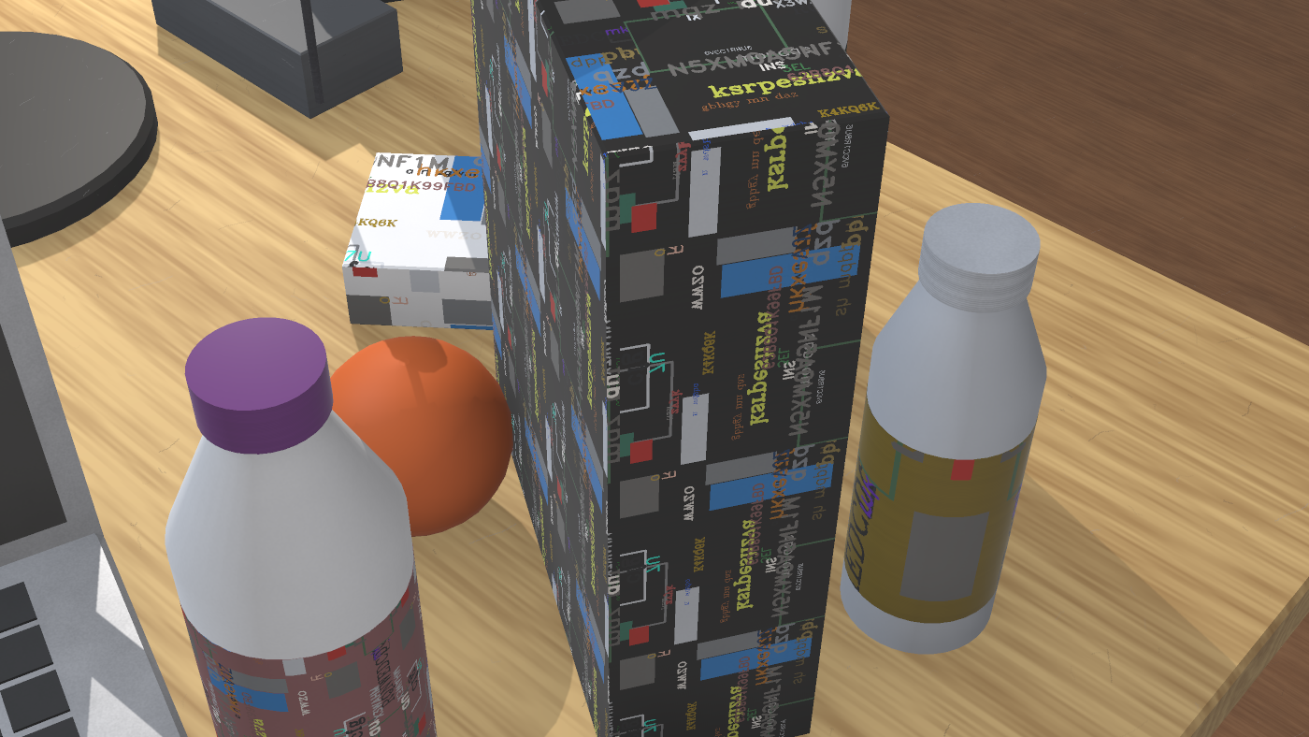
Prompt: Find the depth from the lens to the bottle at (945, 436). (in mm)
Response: 446

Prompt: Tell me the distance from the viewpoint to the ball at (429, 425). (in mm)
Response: 500

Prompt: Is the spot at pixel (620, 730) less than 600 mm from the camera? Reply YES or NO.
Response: YES

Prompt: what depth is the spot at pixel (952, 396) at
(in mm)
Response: 440

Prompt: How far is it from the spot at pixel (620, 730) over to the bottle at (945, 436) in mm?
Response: 121

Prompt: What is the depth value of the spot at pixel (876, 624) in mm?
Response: 508

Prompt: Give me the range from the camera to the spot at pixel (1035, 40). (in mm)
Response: 2426

